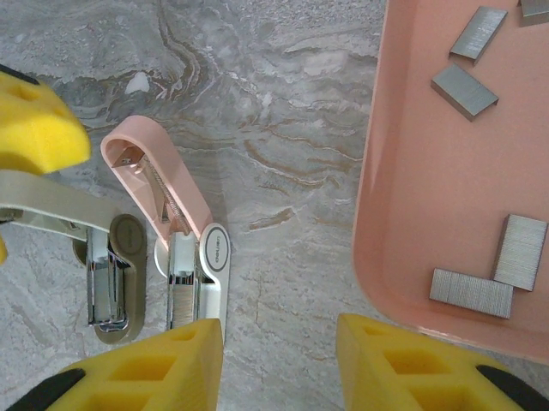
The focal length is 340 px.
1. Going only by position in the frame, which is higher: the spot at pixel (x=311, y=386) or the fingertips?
The fingertips.
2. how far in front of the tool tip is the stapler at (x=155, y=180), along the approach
2.5 in.
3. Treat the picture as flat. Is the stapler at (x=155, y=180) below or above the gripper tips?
Above.
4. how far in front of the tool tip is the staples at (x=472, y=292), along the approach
1.1 in.
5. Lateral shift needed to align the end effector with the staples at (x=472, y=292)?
2.8 in right.
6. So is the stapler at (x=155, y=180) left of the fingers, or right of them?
Left.
